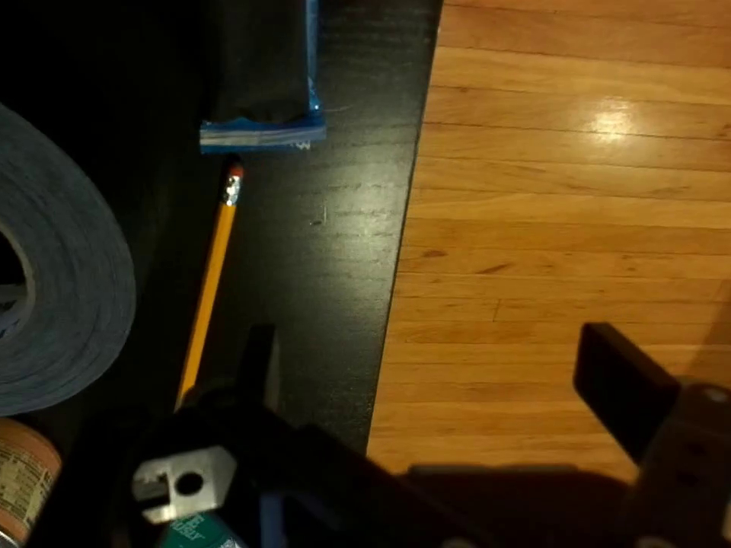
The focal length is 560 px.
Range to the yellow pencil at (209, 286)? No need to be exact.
Depth: 0.27 m.
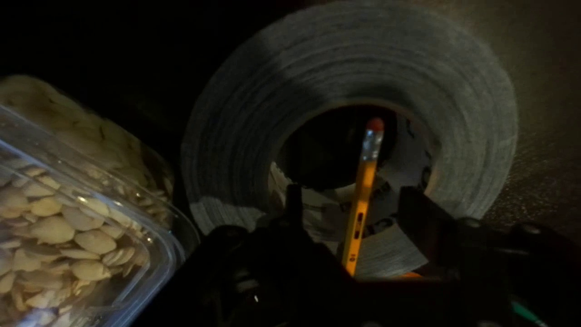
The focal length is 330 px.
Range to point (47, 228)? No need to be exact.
Depth: 0.16 m.
